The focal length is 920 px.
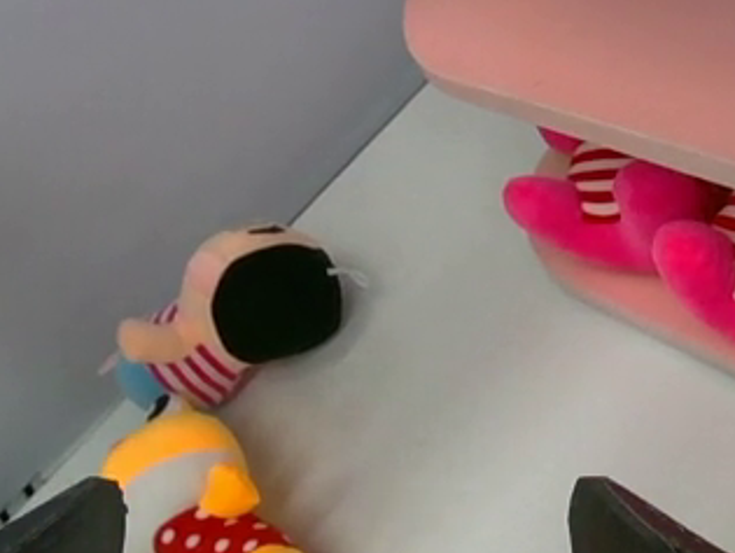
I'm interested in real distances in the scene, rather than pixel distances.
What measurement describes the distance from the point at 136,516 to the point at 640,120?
35.9 centimetres

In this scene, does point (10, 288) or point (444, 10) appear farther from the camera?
point (10, 288)

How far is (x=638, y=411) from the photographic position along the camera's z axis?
495 mm

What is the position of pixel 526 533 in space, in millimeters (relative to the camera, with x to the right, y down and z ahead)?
(86, 139, 483)

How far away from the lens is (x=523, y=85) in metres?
0.401

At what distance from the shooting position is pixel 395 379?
23.59 inches

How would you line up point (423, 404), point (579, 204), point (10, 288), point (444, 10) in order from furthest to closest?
point (10, 288)
point (423, 404)
point (579, 204)
point (444, 10)

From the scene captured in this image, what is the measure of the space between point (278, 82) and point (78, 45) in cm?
17.1

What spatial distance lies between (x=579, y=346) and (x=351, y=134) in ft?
1.242

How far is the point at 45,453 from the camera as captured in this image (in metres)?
0.796

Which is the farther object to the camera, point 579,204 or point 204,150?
point 204,150

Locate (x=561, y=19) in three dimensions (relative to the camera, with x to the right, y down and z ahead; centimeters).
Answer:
(8.5, -11.2, 41.4)

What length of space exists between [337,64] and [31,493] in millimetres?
452

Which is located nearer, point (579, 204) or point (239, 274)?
point (579, 204)

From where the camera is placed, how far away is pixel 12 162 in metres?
0.696

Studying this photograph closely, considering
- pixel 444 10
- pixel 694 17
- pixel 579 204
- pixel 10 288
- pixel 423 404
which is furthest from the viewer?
pixel 10 288

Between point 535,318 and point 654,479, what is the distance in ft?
0.457

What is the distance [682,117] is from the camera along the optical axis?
0.342 m

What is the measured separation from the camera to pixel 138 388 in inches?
24.55

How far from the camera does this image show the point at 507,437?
0.527 m

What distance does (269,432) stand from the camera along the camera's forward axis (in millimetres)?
627

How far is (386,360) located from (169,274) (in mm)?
269

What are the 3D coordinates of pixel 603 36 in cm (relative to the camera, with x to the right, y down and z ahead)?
(9.8, -9.9, 39.2)
